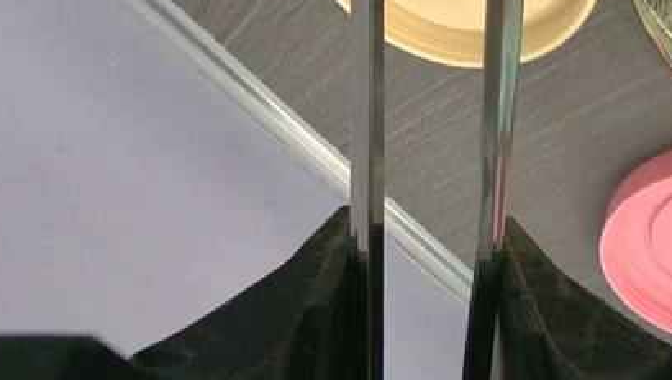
what is distance of the spot at pixel (666, 246) to the camera
(in mm) Roughly is fine.
330 millimeters
By how much does the camera's distance to the spot at pixel (410, 12) exceed its distance to the spot at pixel (304, 361)? (in mm) Roughly is fine.
212 millimeters
Give me the depth of the spot at pixel (300, 189). (in mm) Roughly is fine.
473 millimeters
Estimate depth: the spot at pixel (505, 285). (in mm) Roughly is fine.
100 millimeters
Based on this photo, what's the distance between the spot at pixel (195, 92) and the spot at pixel (666, 246)? (in mm) Roughly is fine.
290 millimeters
